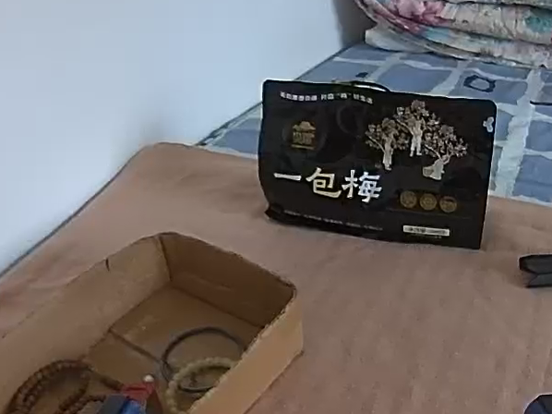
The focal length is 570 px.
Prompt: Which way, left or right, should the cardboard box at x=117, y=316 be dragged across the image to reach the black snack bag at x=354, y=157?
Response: right

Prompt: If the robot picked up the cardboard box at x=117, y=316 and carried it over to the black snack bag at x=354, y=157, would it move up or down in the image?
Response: up

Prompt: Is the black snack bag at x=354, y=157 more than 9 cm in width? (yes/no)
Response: yes

